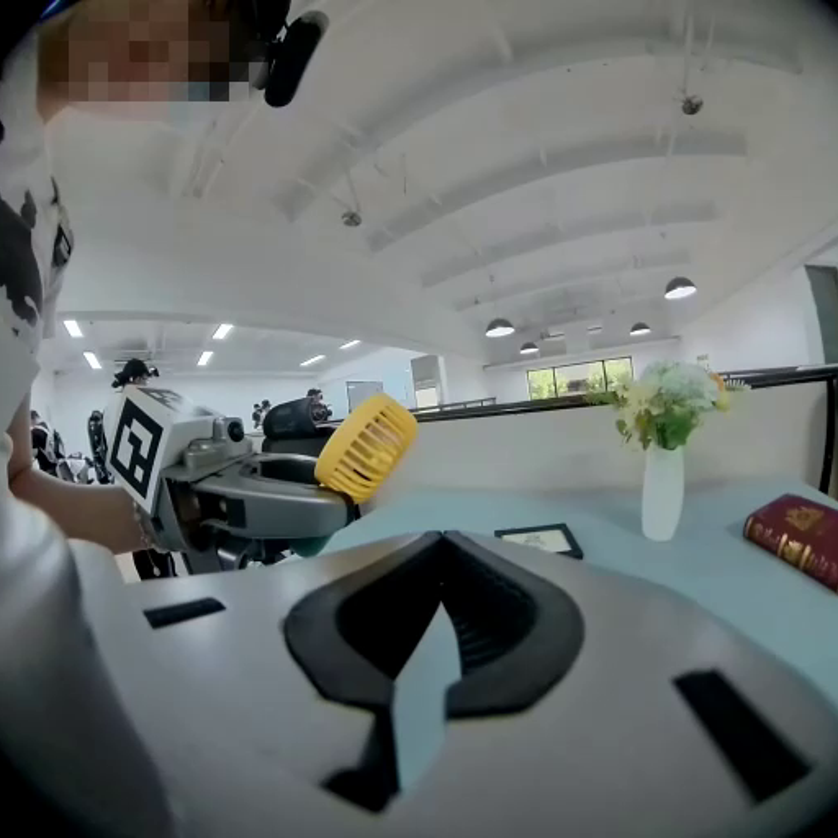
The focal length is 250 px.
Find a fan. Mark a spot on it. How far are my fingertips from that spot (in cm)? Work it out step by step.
Where the fingertips would meet: pixel (427, 529), depth ≈ 10.7 cm
Fan: pixel (357, 447), depth ≈ 13.6 cm
Forward = object depth - fingertip depth = 13.6 - 10.7 = 2.9 cm
Right of the fingertips ≈ -4.1 cm
Down from the fingertips ≈ -3.3 cm
Straight-line distance = √(forward² + right² + down²) = √(2.9² + (-4.1)² + (-3.3)²) = 6.0 cm
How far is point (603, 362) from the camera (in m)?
5.098
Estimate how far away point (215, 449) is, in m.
0.141
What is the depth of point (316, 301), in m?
3.064
